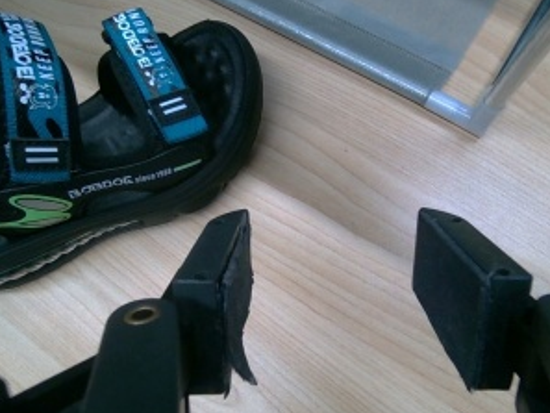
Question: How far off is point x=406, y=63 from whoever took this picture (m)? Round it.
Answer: 0.23 metres

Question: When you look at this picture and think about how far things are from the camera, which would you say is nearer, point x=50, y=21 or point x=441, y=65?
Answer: point x=441, y=65

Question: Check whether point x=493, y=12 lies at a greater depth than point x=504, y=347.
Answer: yes

